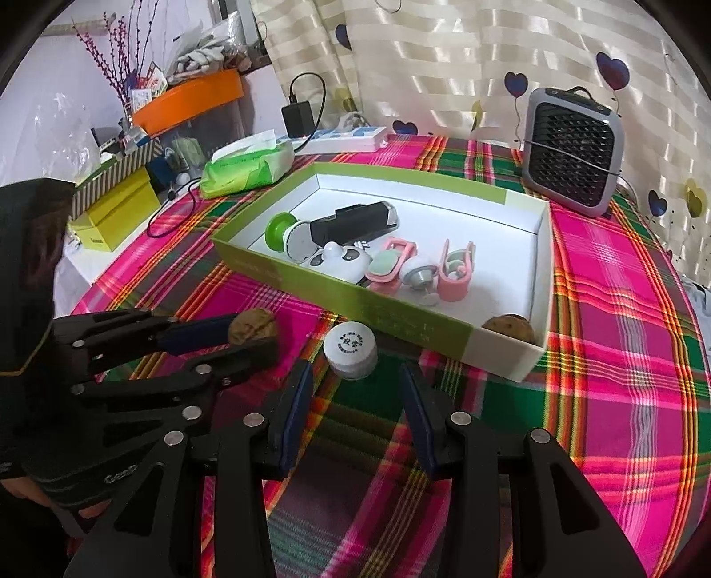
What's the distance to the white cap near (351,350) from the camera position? around 134 mm
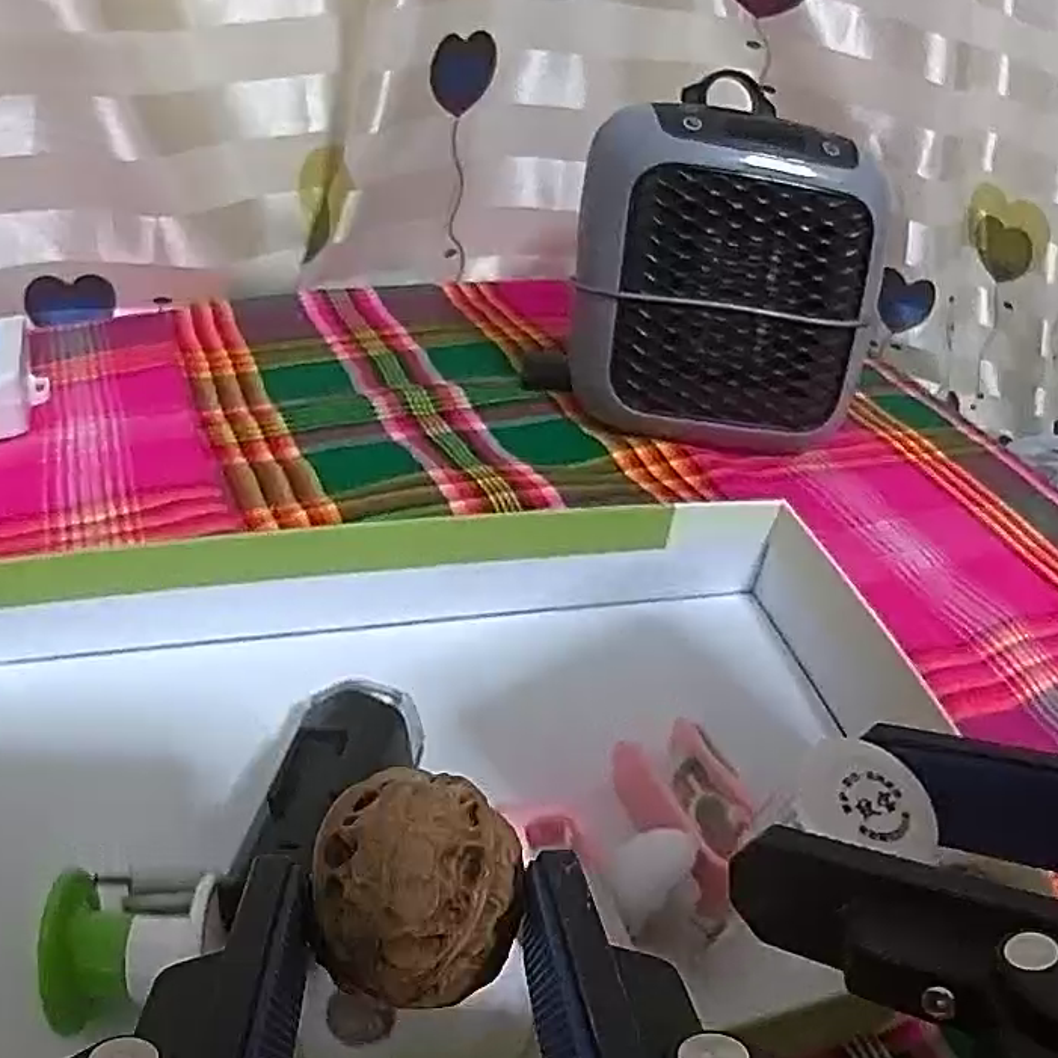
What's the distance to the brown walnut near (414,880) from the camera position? around 108 mm
